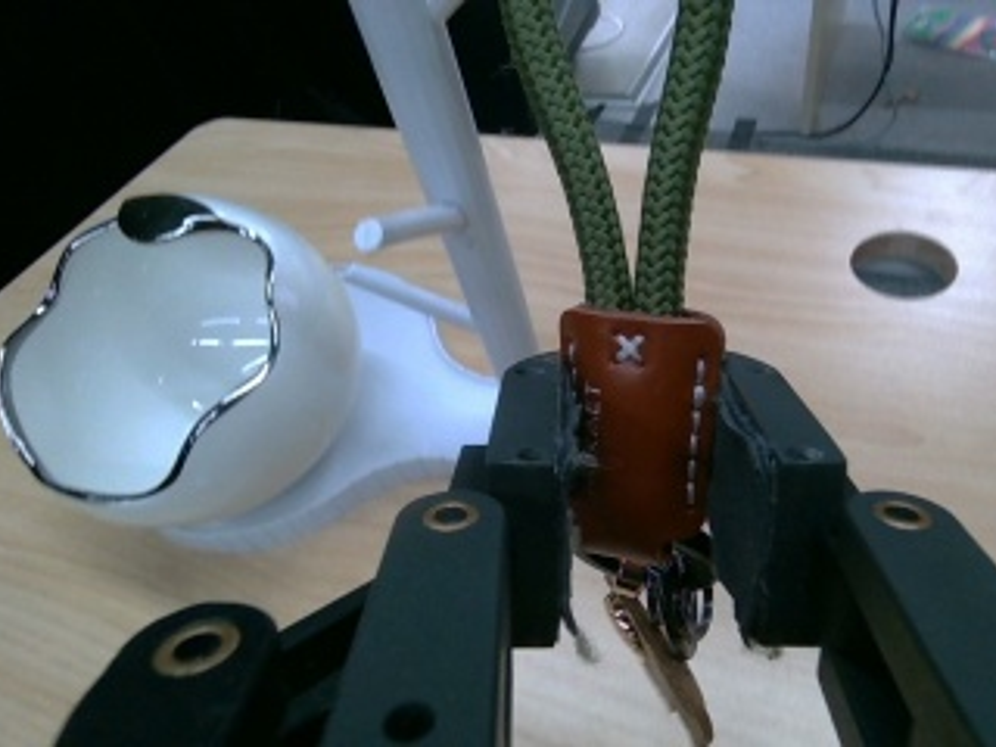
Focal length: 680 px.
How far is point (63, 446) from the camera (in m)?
0.27
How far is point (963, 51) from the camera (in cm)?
163.1
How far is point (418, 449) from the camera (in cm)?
29.5
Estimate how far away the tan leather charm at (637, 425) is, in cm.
9.5
